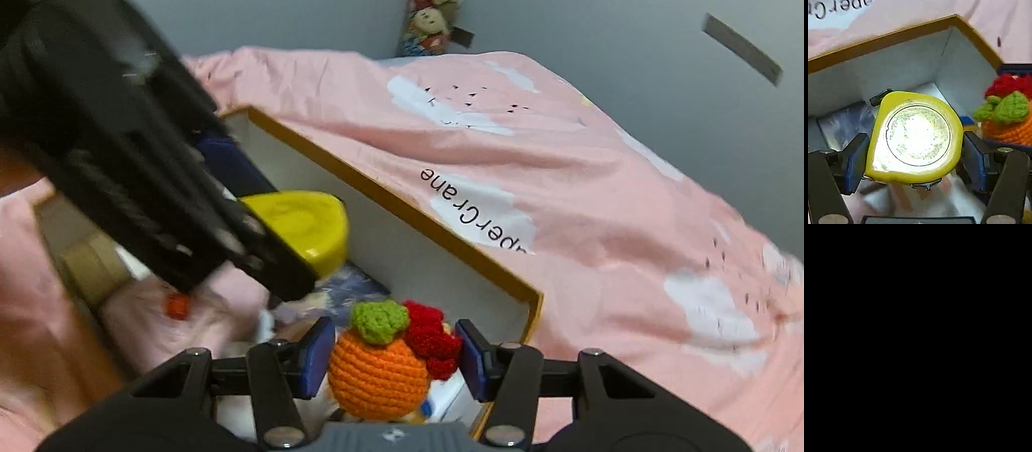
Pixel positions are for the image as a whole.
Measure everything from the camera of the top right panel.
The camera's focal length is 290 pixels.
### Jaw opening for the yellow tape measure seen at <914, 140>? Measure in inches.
1.8 in

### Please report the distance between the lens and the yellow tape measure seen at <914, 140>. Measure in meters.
0.137 m

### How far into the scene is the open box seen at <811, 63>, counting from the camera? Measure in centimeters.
22.0 cm

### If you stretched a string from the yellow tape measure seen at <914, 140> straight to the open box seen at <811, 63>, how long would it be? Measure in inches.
4.9 in

